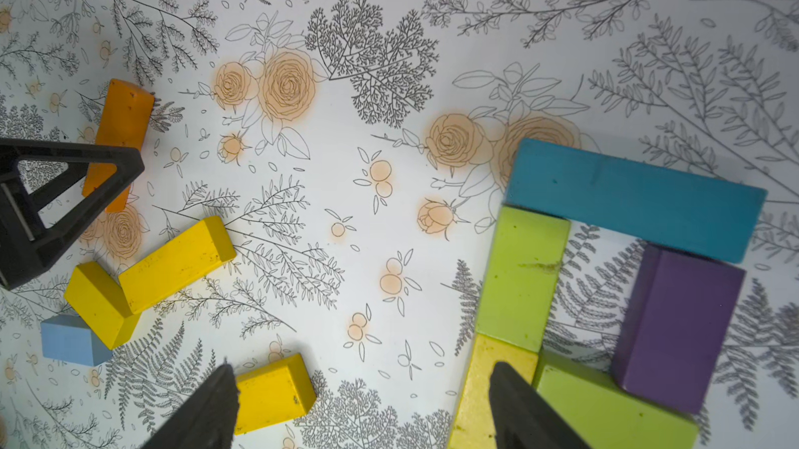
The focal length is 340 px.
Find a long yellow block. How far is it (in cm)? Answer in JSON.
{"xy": [278, 397], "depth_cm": 20.5}
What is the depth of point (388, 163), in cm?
19.1
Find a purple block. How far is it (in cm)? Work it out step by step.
Pixel: (686, 290)
Edge pixels: (653, 401), (696, 257)
Size in the image = √((696 − 653)² + (401 − 257)²) = 150 px
True size ≈ 6.0 cm
Depth = focal length × true size ÷ size in the image = 340 × 6.0 ÷ 150 = 13.6 cm
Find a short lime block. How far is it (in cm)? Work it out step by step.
Pixel: (529, 234)
Edge pixels: (505, 341), (536, 213)
Size in the image = √((536 − 505)² + (341 − 213)²) = 132 px
True size ≈ 5.9 cm
Depth = focal length × true size ÷ size in the image = 340 × 5.9 ÷ 132 = 15.2 cm
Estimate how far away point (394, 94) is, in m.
0.19
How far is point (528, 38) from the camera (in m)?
0.17
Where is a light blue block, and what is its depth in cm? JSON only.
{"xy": [693, 213], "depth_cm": 13.7}
